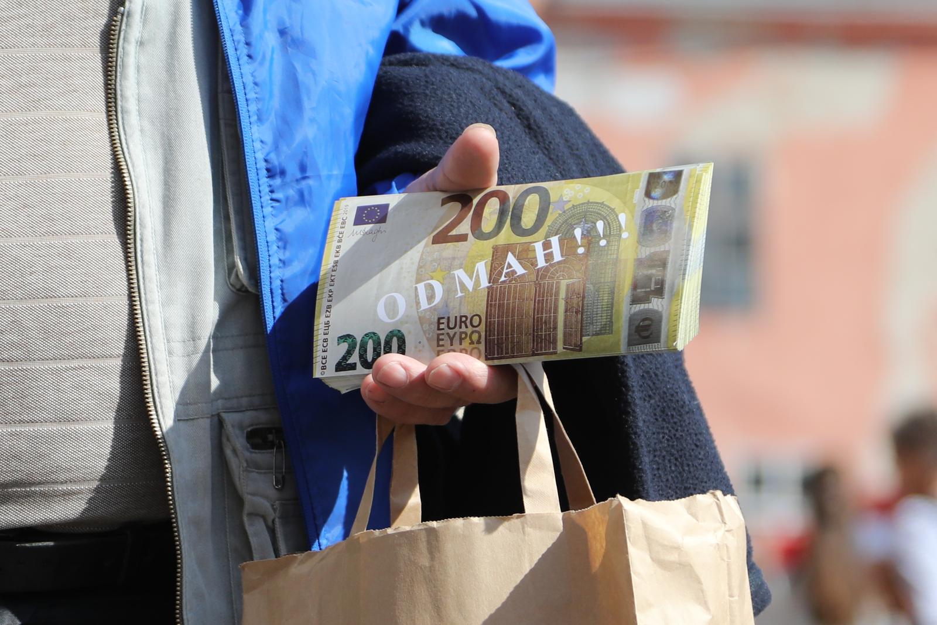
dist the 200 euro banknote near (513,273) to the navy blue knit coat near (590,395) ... 0.09 m
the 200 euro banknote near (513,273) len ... 0.15 m
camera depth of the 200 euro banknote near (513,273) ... 0.55 m
